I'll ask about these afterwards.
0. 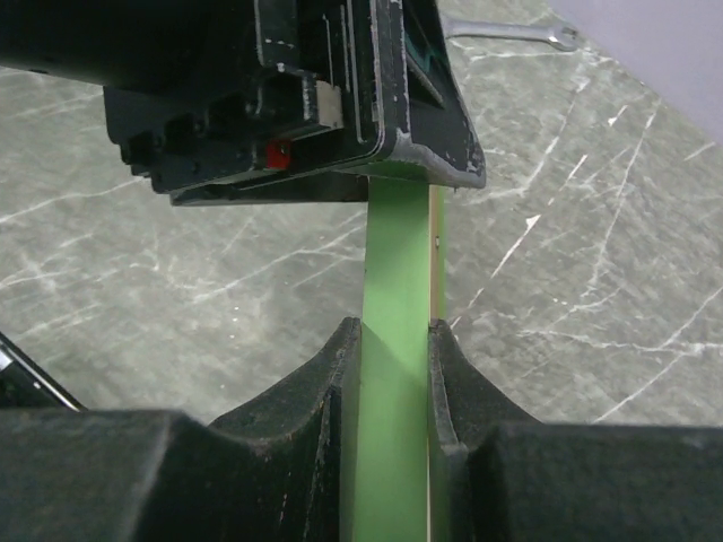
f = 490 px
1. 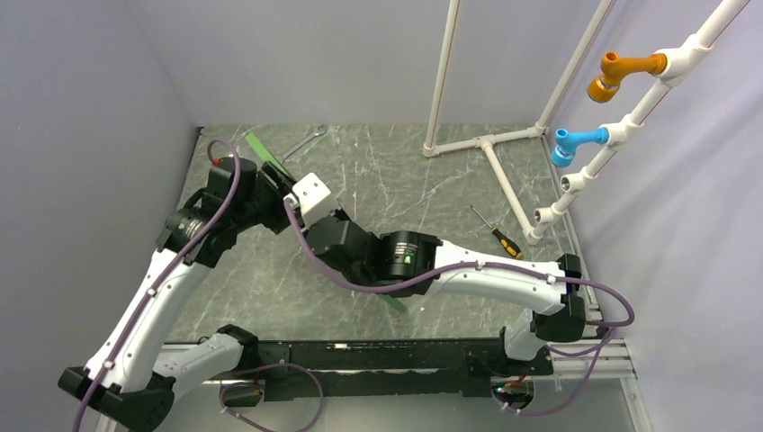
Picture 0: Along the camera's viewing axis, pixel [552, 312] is 50 centimeters out.
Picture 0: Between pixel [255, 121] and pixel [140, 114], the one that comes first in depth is pixel [255, 121].
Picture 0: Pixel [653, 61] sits 59 centimeters from the camera.
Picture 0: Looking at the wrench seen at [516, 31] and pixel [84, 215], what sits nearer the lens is pixel [84, 215].
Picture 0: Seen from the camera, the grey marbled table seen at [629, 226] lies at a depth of 54 centimeters.
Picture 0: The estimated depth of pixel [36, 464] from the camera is 3 centimeters.
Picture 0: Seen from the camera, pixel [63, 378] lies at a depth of 43 centimeters.
